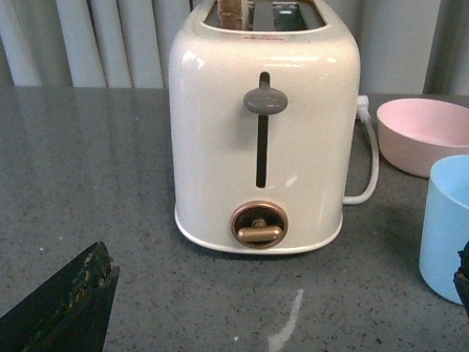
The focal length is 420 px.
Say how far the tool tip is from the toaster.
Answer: The fingertips are 0.138 m from the toaster.
